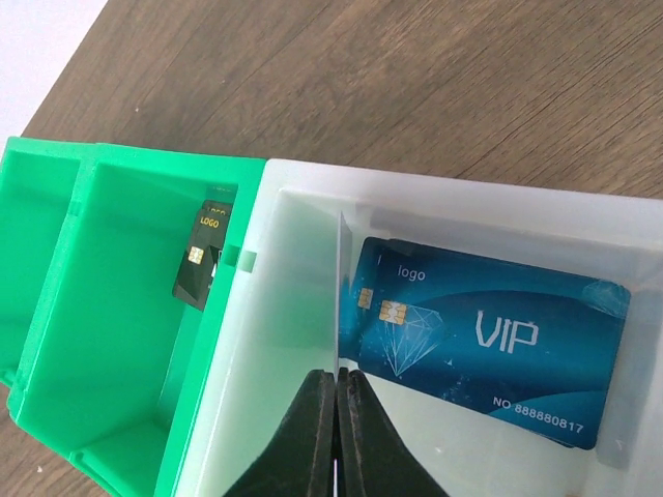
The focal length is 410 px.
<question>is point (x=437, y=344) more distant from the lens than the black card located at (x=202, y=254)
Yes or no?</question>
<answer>no</answer>
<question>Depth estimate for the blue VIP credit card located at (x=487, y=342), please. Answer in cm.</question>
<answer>14.5 cm</answer>
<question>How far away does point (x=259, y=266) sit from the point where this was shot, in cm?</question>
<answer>13.0 cm</answer>
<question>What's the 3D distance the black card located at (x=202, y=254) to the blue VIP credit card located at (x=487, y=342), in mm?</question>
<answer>156 mm</answer>
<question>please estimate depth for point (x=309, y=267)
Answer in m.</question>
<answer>0.148 m</answer>
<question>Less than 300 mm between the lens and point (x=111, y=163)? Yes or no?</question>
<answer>yes</answer>
